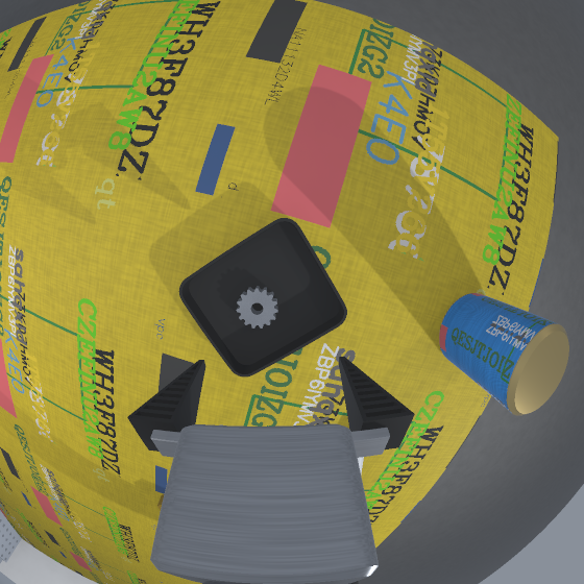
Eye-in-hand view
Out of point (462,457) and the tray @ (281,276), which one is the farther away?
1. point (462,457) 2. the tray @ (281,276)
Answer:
1. point (462,457)
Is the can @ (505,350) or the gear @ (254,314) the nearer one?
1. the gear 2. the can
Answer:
2. the can
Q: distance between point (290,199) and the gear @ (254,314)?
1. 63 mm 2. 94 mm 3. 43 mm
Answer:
2. 94 mm
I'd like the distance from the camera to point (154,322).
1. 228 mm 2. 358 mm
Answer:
1. 228 mm
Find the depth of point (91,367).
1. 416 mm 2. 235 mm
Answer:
2. 235 mm
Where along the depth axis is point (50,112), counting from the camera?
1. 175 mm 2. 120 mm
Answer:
1. 175 mm
